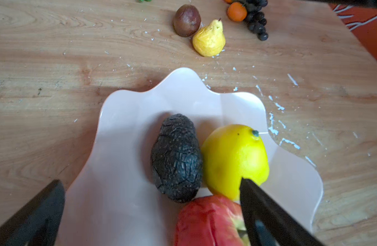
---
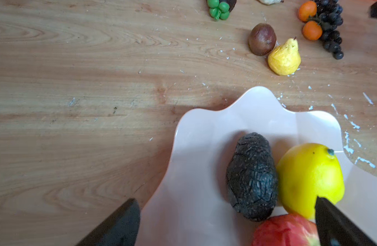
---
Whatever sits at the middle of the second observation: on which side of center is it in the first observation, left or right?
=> Left.
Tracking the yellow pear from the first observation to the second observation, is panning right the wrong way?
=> No.
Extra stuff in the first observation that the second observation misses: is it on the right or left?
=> Right.
